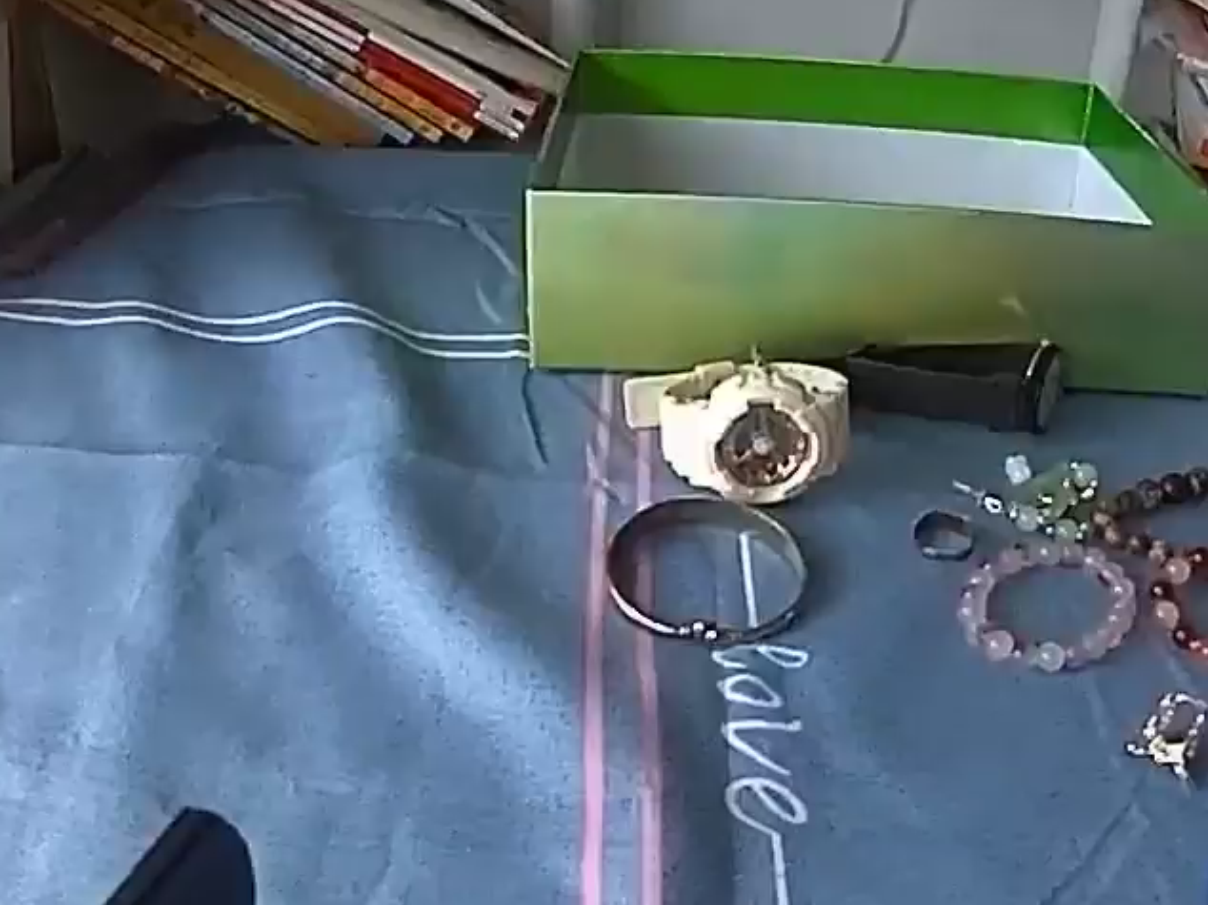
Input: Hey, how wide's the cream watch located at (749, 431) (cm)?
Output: Around 6.0 cm across.
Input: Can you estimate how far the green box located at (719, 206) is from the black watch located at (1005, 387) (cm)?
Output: Best guess: 11.8 cm.
